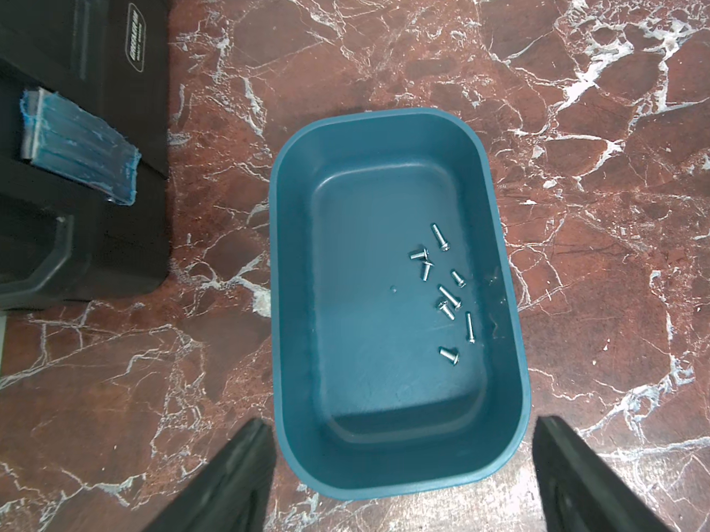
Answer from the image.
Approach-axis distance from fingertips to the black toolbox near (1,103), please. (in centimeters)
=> 13.8 cm ahead.
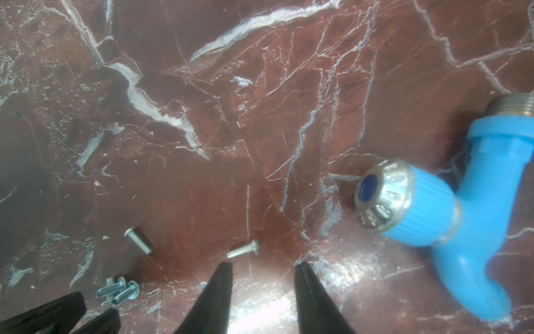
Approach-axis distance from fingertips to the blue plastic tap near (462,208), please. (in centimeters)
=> 1.1 cm ahead.
